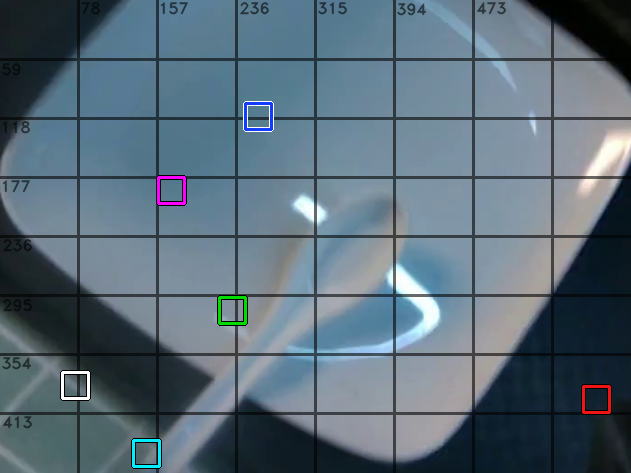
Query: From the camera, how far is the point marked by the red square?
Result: 0.40 m.
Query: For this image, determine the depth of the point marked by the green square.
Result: 0.37 m.
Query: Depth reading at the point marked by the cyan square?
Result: 0.37 m.
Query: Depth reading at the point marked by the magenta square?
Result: 0.38 m.
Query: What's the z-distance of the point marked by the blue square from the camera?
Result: 0.39 m.
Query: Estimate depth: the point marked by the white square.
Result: 0.37 m.
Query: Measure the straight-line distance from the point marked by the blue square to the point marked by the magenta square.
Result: 0.05 m.
